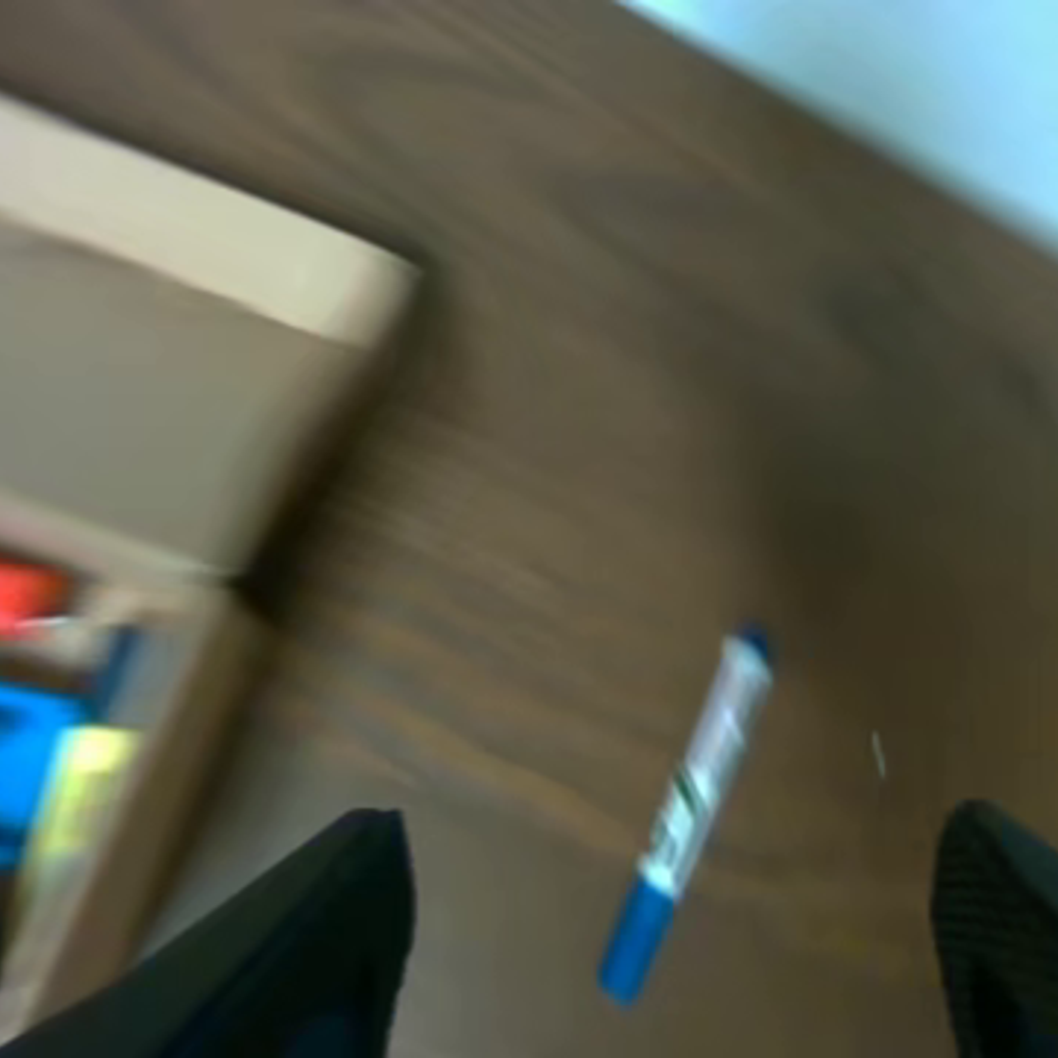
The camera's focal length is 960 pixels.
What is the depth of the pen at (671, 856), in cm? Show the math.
Actual size ≈ 14.5 cm
Endpoints: (616, 999), (759, 632)
Size in the image = sqrt((759 - 616)^2 + (999 - 632)^2) = 394 px
Distance from the camera = focal length * actual size / size in the image = 960 * 14.5 / 394 = 35.3 cm
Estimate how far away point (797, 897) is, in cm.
36.6
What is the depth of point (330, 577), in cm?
34.7
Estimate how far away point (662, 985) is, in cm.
34.7
